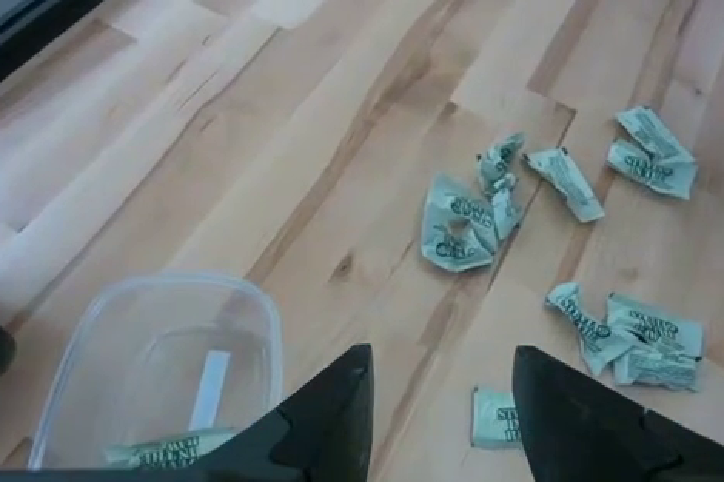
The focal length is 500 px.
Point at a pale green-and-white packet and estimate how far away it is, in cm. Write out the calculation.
Pixel: (552, 162)
Edge pixels: (541, 151), (600, 216)
Apparent span = √((600 − 541)² + (216 − 151)²) = 88 px
Physical span ≈ 6.1 cm
Distance = focal length × physical span ÷ apparent span = 500 × 6.1 ÷ 88 = 34.7 cm
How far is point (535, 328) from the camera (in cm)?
29.6
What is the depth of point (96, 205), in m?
0.307
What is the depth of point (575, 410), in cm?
7.6
